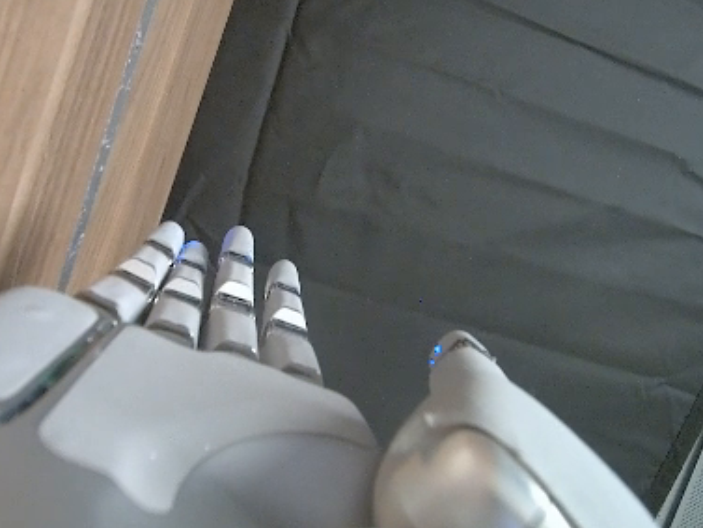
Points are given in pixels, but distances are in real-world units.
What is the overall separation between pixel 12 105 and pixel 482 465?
19.2cm

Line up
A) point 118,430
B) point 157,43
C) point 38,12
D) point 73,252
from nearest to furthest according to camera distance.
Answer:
point 118,430 < point 38,12 < point 73,252 < point 157,43

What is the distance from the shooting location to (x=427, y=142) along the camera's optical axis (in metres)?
0.560

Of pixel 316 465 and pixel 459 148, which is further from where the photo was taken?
pixel 459 148

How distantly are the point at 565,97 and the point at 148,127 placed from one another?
0.518m

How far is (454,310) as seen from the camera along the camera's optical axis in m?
0.603

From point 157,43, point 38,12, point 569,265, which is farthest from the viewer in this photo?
point 569,265

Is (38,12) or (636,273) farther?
(636,273)

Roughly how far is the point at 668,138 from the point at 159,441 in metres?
0.733

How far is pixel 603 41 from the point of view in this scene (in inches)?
23.20

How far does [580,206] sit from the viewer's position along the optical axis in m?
0.617

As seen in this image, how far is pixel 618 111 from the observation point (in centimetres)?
60.7

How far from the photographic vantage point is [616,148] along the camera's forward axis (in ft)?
2.016

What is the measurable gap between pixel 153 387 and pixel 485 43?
1.958ft

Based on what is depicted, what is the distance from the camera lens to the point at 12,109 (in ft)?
0.469

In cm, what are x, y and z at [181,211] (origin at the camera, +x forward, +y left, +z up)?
(50.0, 22.0, 6.2)

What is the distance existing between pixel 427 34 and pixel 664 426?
0.617m

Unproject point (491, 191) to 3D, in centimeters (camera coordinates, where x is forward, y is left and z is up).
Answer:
(58.7, -17.3, 8.8)

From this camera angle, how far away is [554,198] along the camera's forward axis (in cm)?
60.8

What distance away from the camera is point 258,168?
516 mm

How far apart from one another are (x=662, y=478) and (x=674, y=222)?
0.343 meters

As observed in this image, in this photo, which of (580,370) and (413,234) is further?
(580,370)

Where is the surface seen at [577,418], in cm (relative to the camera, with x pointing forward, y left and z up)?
(67.3, -31.1, -20.5)
